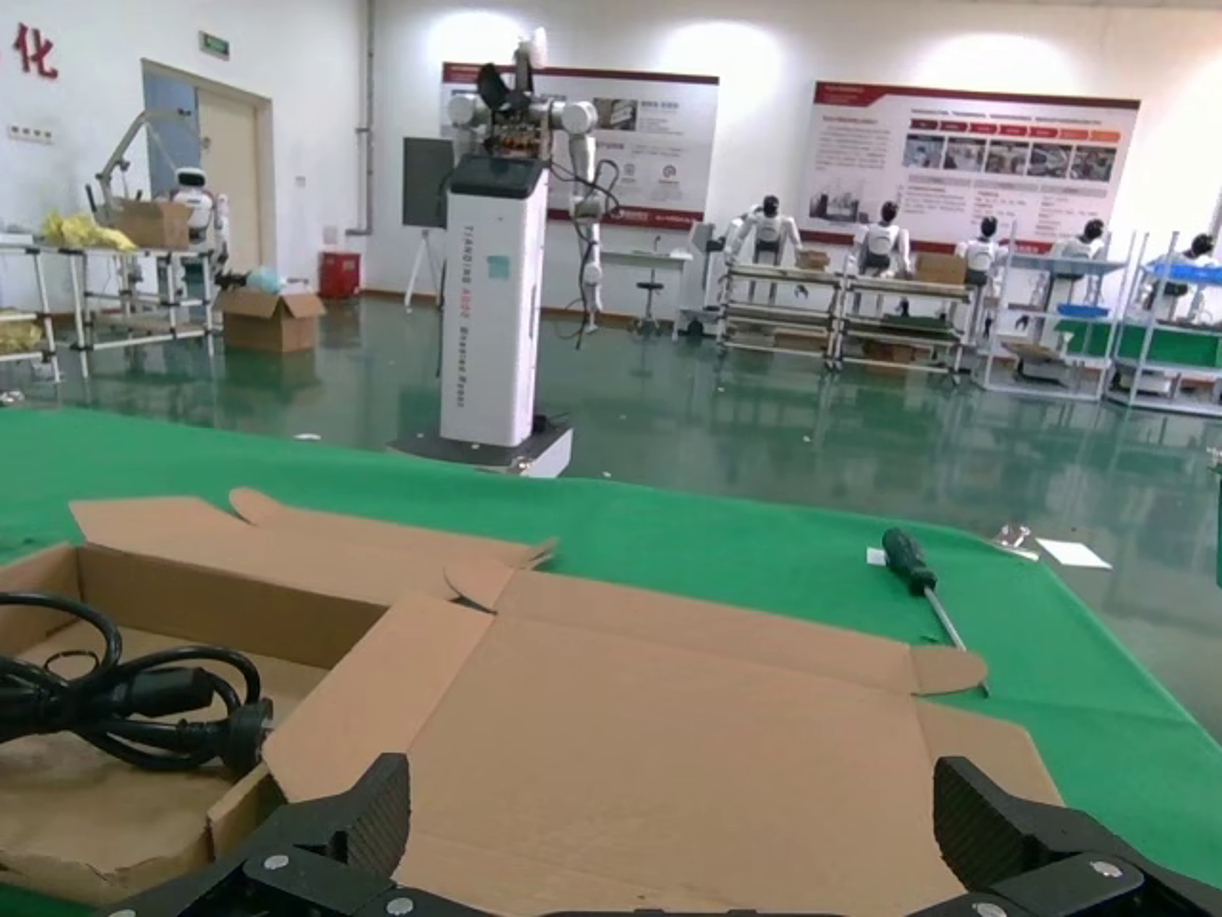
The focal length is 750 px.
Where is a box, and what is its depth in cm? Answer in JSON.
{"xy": [273, 323], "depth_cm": 506.1}
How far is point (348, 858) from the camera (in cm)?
12.1
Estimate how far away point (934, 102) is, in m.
5.859
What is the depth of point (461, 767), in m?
0.338
